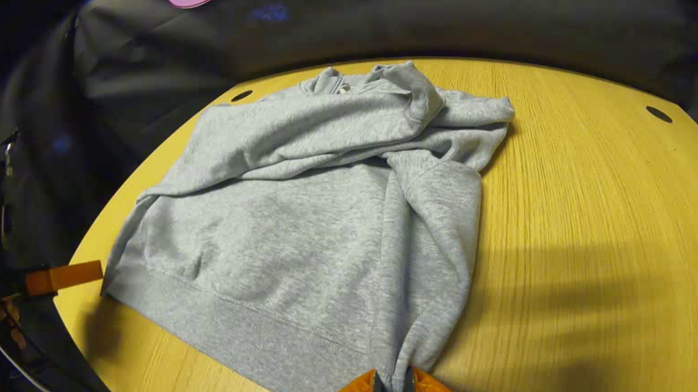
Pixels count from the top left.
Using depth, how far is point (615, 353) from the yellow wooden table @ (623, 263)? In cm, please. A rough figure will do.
8
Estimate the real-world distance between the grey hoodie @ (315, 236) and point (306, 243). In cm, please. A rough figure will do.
1
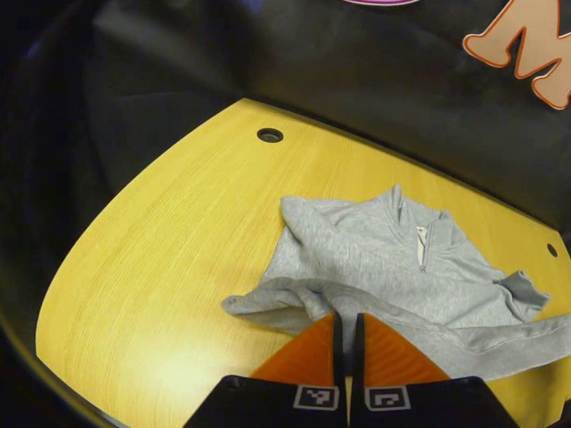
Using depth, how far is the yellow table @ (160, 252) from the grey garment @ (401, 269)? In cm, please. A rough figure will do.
29
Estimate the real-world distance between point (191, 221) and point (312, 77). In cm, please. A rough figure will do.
34
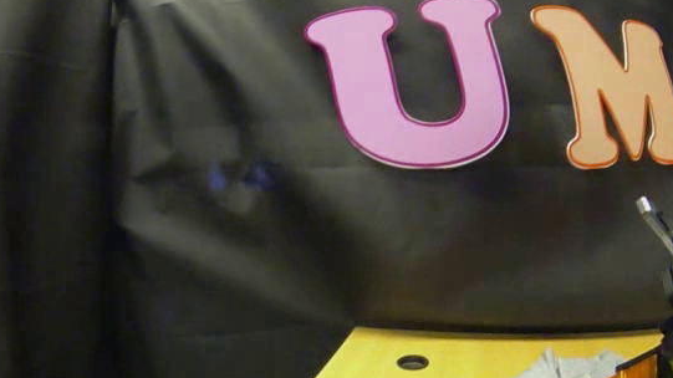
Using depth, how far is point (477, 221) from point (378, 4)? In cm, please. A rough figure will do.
44
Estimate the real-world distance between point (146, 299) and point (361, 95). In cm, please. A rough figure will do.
57
